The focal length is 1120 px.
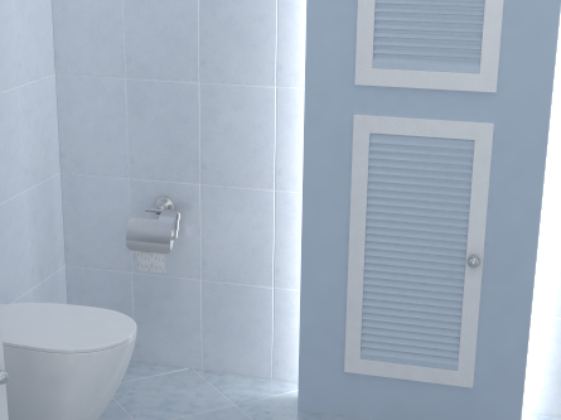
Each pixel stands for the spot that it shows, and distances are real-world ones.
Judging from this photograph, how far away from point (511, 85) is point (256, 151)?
87 cm

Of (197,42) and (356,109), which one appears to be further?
(197,42)

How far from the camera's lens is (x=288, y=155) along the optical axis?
11.7ft

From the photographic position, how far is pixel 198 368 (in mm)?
3866

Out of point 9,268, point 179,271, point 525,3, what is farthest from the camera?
point 179,271

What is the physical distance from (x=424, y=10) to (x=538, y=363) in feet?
3.88

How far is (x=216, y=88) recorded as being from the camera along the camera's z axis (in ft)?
11.8

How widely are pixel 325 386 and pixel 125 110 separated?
1.11 m

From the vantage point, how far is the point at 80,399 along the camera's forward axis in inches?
123

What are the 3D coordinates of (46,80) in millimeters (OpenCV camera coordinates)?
(-763, -421, 3656)

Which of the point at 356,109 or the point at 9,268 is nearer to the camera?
the point at 356,109

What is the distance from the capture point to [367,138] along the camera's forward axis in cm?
328

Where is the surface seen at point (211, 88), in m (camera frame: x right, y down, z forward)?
(-0.22, -0.38, 3.59)

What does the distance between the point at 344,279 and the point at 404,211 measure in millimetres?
288

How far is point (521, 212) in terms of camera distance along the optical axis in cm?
322

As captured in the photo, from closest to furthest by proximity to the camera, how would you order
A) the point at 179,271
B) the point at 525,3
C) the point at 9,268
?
the point at 525,3 → the point at 9,268 → the point at 179,271

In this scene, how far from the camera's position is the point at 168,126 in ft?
12.0

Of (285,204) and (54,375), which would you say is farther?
(285,204)

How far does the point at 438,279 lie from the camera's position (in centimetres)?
334

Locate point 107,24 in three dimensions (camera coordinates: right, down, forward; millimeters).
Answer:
(-555, -593, 3625)

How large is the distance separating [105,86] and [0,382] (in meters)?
1.35

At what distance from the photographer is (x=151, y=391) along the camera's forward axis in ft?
12.1

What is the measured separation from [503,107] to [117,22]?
1.27m
